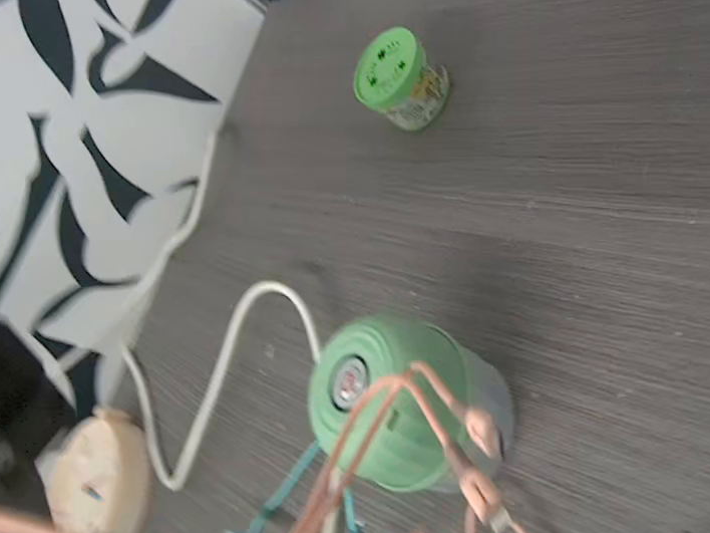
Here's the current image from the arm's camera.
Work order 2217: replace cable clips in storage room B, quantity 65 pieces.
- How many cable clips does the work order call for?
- 65 pieces
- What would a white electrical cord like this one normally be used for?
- It is normally used to carry electricity to a device.
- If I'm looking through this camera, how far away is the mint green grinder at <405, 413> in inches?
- About 13.9 in.
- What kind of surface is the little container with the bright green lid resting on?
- A grey wood-grain surface
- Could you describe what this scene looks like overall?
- A mint green appliance with a round button on top sits on a grey wood-grain surface, with a white cord and some pink and teal cables around it. A small container with a bright green lid stands apart from it, and a black-and-white leaf-like pattern fills the upper left corner.
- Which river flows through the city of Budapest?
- The Danube
